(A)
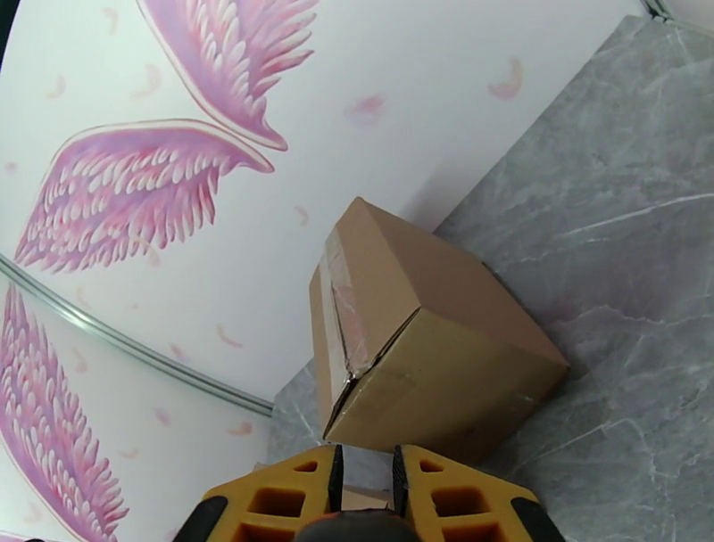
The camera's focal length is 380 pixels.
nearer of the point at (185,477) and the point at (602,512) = The point at (602,512)
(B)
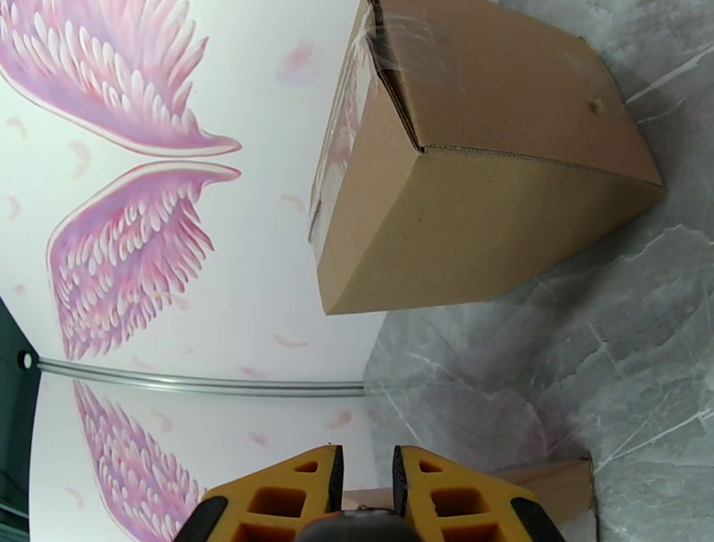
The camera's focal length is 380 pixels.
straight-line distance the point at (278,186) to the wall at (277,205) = 3.3 centimeters
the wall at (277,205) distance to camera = 50.8 centimeters
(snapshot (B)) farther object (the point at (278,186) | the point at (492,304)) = The point at (278,186)
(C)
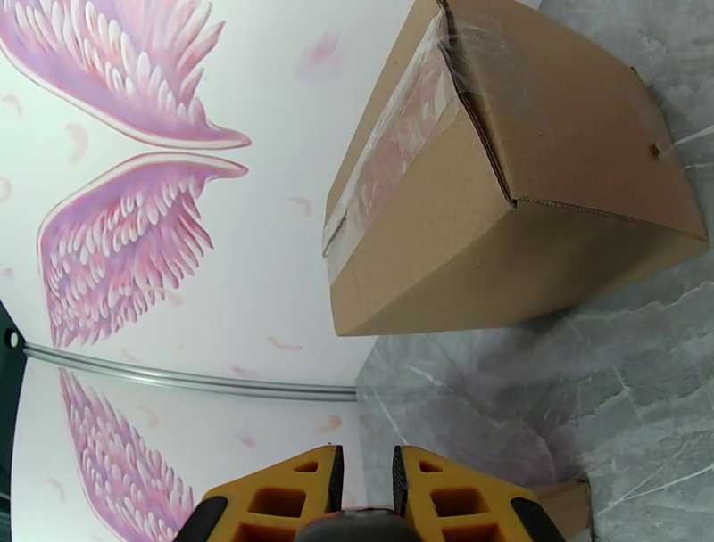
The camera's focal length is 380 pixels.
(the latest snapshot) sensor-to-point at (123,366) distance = 76.6 centimeters
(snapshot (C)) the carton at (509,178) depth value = 9.6 centimeters
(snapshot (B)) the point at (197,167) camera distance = 44.5 centimeters
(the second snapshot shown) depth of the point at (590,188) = 15.0 centimeters
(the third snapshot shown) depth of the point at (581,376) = 23.6 centimeters
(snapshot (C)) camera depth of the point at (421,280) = 15.3 centimeters
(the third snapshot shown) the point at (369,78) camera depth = 35.9 centimeters
